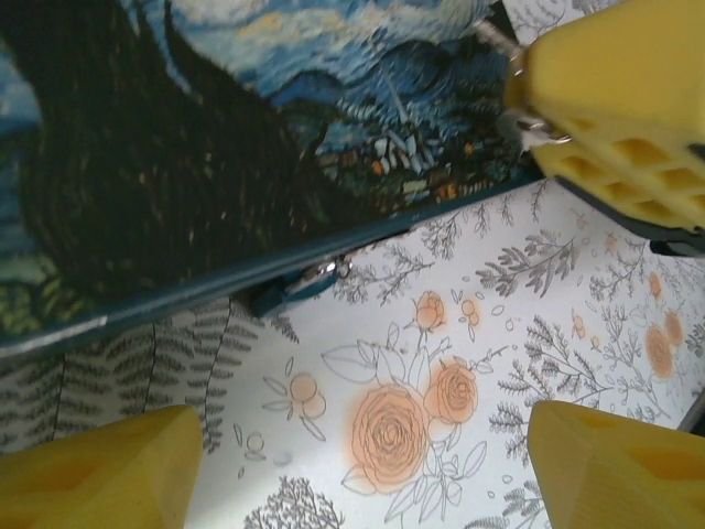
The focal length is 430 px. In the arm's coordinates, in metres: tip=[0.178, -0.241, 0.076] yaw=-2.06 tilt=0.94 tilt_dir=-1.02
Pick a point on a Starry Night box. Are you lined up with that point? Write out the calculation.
Starry Night box: pixel (242, 143)
Where the gripper would land if lowered straight down: (256, 417)
Gap right in the image ≈ -0.036 m
Gap up in the image ≈ 0.050 m
Image right, in the arm's axes = (cos(yaw), sin(yaw)) = (cos(-2.06), sin(-2.06)) = (-0.470, -0.883)
Image up, in the arm's axes = (-sin(yaw), cos(yaw)) = (0.883, -0.470)
Move = gap right × image right + gap up × image up = -0.036 × (-0.470, -0.883) + 0.050 × (0.883, -0.470) = (0.061, 0.008) m
Target = tip + move = (0.178, -0.241) + (0.061, 0.008) = (0.239, -0.233) m
Distance to move = √(0.061² + 0.008²) = 0.062 m
Lined up (within 0.02 m)? 0.062 ≥ 0.02, so no
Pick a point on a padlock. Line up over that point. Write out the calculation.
Padlock: pixel (289, 290)
Where the gripper would land if lowered straight down: (256, 417)
Gap right in the image ≈ -0.005 m, ignoring height (the point only appears right of the landing spot because of the viewpoint)
Gap up in the image ≈ 0.036 m
Image right, in the arm's axes = (cos(yaw), sin(yaw)) = (cos(-2.06), sin(-2.06)) = (-0.470, -0.883)
Image up, in the arm's axes = (-sin(yaw), cos(yaw)) = (0.883, -0.470)
Move = gap right × image right + gap up × image up = -0.005 × (-0.470, -0.883) + 0.036 × (0.883, -0.470) = (0.034, -0.013) m
Target = tip + move = (0.178, -0.241) + (0.034, -0.013) = (0.212, -0.254) m
Distance to move = √(0.034² + (-0.013)²) = 0.036 m
Lined up before the move (within 0.02 m)? 0.036 ≥ 0.02, so no
